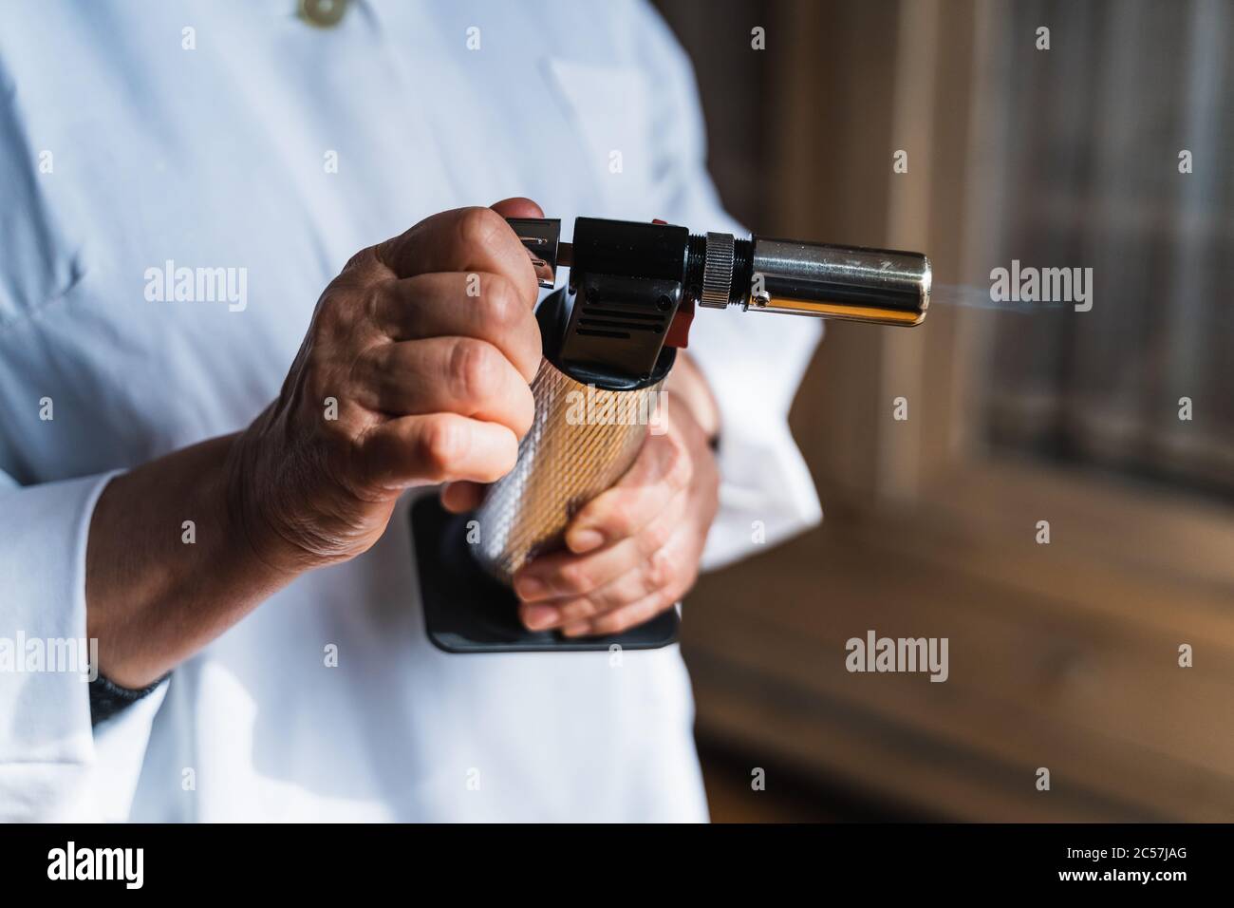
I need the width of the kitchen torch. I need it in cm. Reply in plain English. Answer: That'd be about 12 cm.
